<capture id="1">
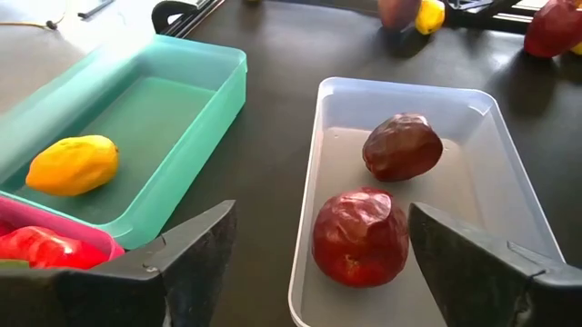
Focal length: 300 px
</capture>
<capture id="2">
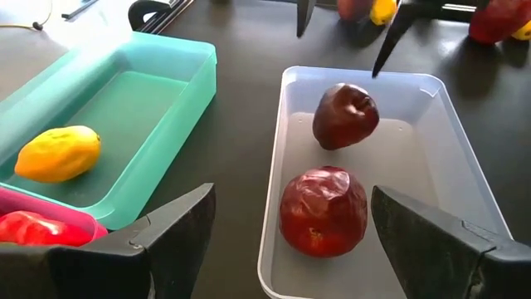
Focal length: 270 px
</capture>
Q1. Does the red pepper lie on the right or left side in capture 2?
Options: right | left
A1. left

